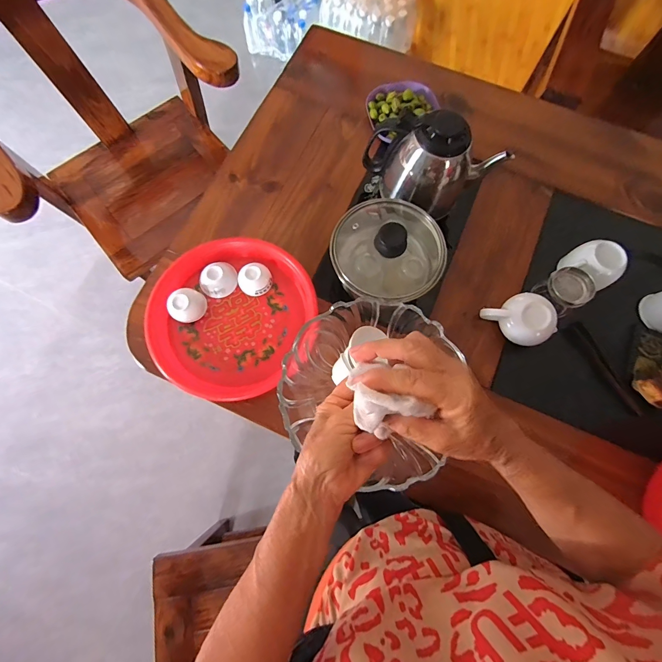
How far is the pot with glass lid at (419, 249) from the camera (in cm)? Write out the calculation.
Edges: (329, 251), (447, 251)
True span ≈ 17.8 cm
Span in pixels = 447 - 329 = 118 px
Focal length ≈ 340 px
Distance from the camera = focal length · true span / span in pixels = 340 · 17.8 / 118 = 51.3 cm
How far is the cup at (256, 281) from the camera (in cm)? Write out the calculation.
Edges: (237, 279), (272, 279)
True span ≈ 5.6 cm
Span in pixels = 272 - 237 = 35 px
Distance from the camera = focal length · true span / span in pixels = 340 · 5.6 / 35 = 54.4 cm
